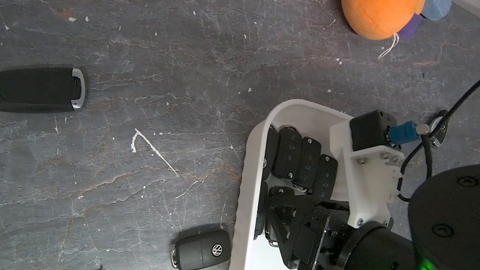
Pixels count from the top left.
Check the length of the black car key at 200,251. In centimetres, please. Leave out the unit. 6.8
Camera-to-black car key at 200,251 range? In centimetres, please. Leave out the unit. 24.8
